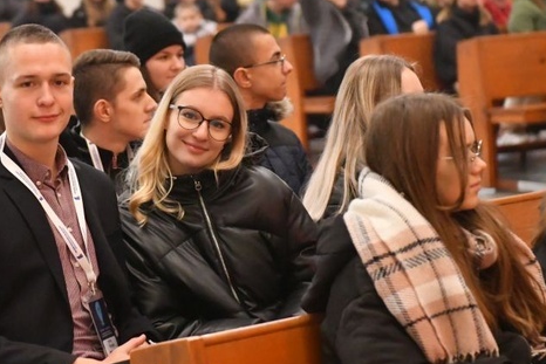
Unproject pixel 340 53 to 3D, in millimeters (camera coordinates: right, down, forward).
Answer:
(460, -881, 9989)

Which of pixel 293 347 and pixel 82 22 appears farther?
pixel 82 22

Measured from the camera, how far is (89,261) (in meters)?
3.41

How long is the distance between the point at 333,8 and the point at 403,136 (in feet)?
23.3

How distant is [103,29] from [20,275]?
329 inches

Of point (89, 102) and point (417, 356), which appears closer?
point (417, 356)

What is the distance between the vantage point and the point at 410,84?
4.13m

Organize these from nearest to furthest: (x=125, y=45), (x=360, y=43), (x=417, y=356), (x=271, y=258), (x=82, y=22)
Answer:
(x=417, y=356)
(x=271, y=258)
(x=125, y=45)
(x=360, y=43)
(x=82, y=22)

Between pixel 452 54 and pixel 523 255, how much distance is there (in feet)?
22.0

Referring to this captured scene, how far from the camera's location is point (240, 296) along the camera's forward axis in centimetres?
372

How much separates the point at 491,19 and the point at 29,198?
7917mm

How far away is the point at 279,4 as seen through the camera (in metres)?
11.1

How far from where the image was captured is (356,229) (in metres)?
2.97

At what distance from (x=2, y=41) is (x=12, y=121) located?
9.0 inches

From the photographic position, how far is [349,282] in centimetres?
300

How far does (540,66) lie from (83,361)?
244 inches

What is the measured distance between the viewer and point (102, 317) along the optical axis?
11.3 feet

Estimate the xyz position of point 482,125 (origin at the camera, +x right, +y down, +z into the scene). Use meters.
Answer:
(1.27, -0.34, 8.90)

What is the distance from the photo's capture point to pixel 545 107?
895 centimetres

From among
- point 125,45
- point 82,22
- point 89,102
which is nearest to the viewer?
point 89,102

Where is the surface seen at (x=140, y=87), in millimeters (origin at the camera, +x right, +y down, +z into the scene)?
(-417, -298, 4562)

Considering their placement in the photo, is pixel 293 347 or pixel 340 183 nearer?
pixel 293 347

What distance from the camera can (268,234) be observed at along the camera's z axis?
375 cm
